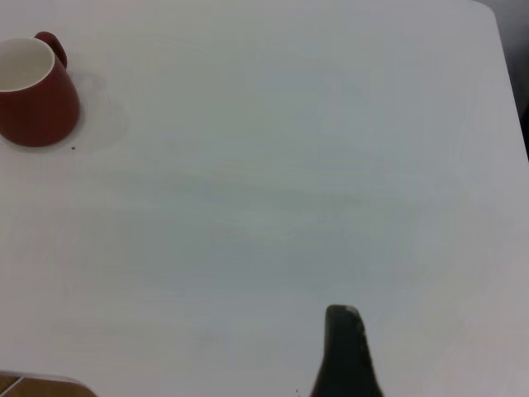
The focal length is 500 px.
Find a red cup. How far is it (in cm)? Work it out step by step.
Pixel: (37, 107)
Edges: (40, 32), (40, 146)
Apparent size = 146 - 32 = 114 px
True size ≈ 12.4 cm
Distance from the camera = focal length · true size / apparent size = 500 · 12.4 / 114 = 54.4 cm
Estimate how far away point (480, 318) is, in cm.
48.2
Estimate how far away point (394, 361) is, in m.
0.459
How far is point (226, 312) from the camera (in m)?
0.477
